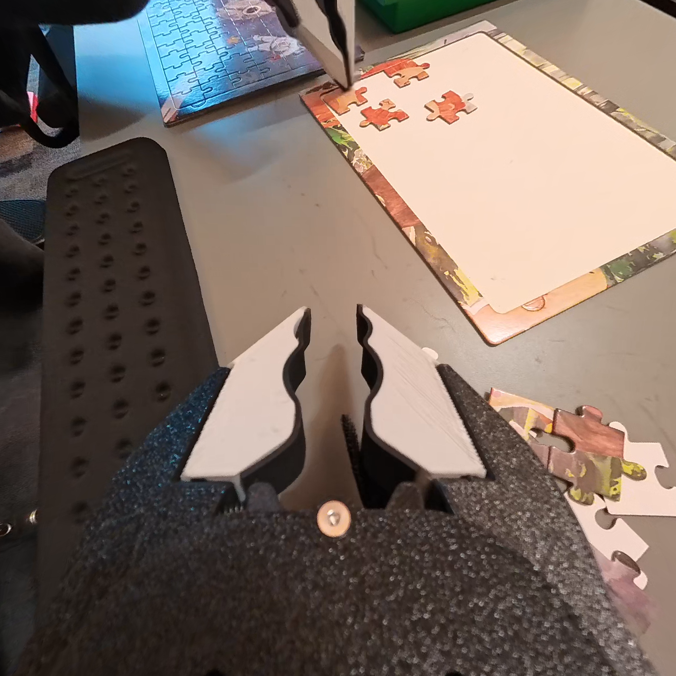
Please identify which of the finished blue puzzle at [226, 55] and pixel [471, 394] is nearest the camera.
A) the finished blue puzzle at [226, 55]
B) pixel [471, 394]
B

Please identify which of pixel [671, 620] and pixel [310, 139] is nearest the camera.
A) pixel [671, 620]
B) pixel [310, 139]
A

Please identify which of pixel [31, 21] and pixel [2, 388] is nearest the camera.
A) pixel [2, 388]
B) pixel [31, 21]
A

Please identify which of pixel [347, 98] and pixel [557, 531] is nearest the camera.
A) pixel [347, 98]
B) pixel [557, 531]
B

